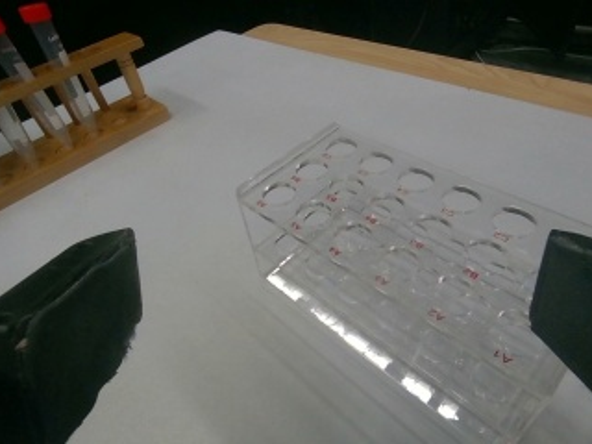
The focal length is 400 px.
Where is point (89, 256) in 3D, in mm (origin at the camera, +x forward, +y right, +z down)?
(72, -37, 6)

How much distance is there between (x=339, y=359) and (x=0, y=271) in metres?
0.26

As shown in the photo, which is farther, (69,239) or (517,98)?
(517,98)

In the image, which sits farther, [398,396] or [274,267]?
[274,267]

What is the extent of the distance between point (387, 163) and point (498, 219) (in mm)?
62

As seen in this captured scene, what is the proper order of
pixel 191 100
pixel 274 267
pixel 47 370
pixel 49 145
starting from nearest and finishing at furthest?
1. pixel 47 370
2. pixel 274 267
3. pixel 49 145
4. pixel 191 100

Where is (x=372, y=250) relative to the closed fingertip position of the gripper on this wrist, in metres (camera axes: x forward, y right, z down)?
(0.057, 0.024, 0.006)

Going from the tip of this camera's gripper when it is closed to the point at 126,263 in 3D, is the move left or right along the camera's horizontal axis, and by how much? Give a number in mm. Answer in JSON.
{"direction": "left", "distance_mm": 41}

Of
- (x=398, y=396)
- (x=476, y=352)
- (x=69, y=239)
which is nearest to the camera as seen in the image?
(x=476, y=352)

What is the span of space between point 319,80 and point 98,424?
1.229 feet

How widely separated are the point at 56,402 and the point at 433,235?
14.7 cm

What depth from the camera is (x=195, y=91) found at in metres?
0.47

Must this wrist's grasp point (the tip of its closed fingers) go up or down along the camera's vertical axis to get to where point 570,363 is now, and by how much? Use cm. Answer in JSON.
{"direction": "down", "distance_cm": 2.1}

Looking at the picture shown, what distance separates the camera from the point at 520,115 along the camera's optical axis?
0.34 m

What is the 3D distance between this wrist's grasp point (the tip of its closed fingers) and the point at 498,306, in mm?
75

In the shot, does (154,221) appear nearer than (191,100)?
Yes

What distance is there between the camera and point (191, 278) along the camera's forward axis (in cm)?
26.4

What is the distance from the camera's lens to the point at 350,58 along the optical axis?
1.700 ft

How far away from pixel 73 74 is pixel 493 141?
0.36 meters

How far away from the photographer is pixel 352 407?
192mm

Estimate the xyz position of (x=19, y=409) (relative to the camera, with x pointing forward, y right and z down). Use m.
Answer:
(0.056, -0.039, 0.026)

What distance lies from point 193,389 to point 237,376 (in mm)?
24

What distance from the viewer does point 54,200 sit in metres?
0.35

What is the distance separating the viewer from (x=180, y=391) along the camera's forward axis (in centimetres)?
21.0

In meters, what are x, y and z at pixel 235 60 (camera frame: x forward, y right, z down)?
(0.516, -0.077, -0.208)

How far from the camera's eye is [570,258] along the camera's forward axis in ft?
0.24

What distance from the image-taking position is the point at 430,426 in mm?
182
